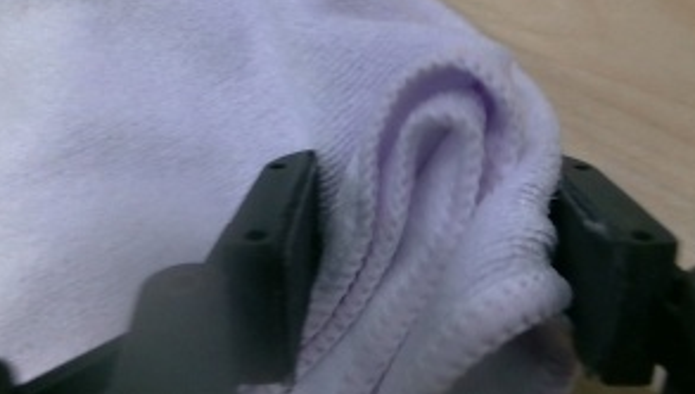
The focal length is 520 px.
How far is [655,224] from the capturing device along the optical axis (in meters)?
0.070

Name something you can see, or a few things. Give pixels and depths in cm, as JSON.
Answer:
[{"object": "towel", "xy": [117, 93], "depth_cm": 15.7}]

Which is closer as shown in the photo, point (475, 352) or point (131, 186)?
point (475, 352)

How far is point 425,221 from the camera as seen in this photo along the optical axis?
89 mm

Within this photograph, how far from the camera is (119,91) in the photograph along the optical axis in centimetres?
15.7

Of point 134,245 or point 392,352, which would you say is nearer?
point 392,352

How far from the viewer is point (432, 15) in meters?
0.123

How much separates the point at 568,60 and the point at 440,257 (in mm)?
68

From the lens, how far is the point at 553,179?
0.284ft

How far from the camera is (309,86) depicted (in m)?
0.114

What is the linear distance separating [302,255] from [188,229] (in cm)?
5.2

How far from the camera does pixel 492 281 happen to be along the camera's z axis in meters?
0.079

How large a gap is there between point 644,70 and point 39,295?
0.150 metres

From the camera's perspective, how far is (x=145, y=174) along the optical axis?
13.8cm

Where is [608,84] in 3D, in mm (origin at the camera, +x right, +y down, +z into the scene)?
(61, -26, 116)

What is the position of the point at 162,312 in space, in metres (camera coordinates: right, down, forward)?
(-0.022, 0.014, 0.065)

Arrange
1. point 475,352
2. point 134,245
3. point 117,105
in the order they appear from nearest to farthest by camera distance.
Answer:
point 475,352 → point 134,245 → point 117,105

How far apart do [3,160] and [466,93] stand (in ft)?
0.452
